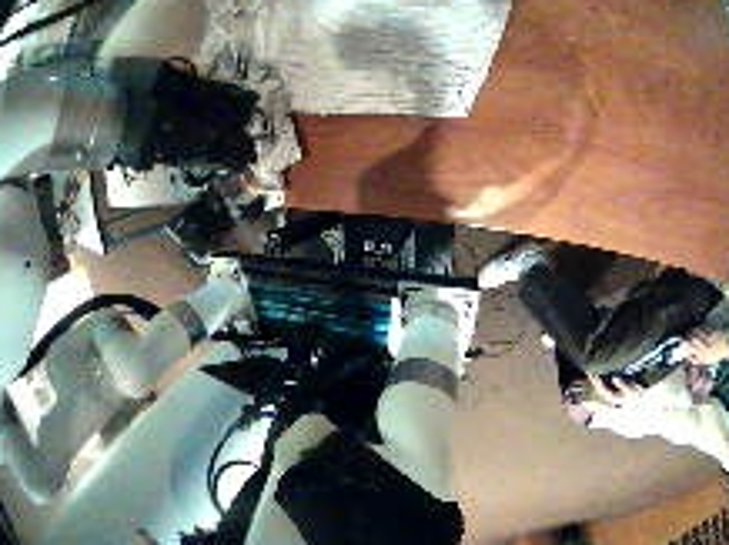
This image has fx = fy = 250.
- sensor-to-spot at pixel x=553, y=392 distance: 114.8 centimetres
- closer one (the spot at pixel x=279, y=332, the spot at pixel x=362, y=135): the spot at pixel x=362, y=135
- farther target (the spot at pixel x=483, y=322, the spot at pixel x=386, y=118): the spot at pixel x=483, y=322
